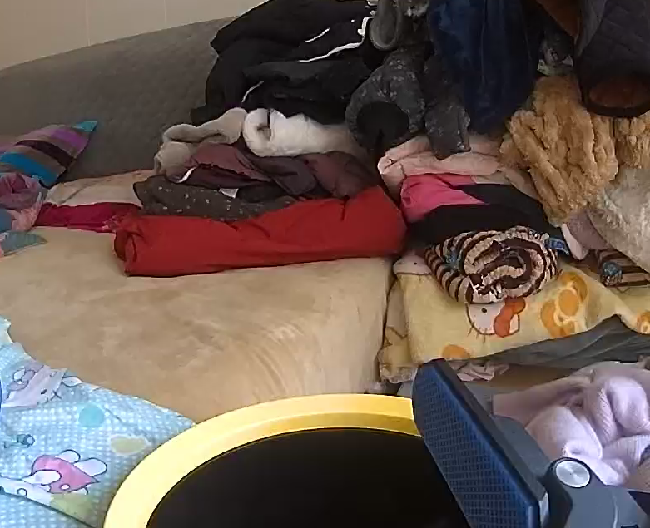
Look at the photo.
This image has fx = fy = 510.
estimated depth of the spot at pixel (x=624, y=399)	0.506 meters
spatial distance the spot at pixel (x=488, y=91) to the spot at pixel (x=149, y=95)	1.212 meters
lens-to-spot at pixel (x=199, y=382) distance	0.493 meters
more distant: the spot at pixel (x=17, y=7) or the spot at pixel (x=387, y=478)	the spot at pixel (x=17, y=7)
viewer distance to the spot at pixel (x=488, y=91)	0.775 meters
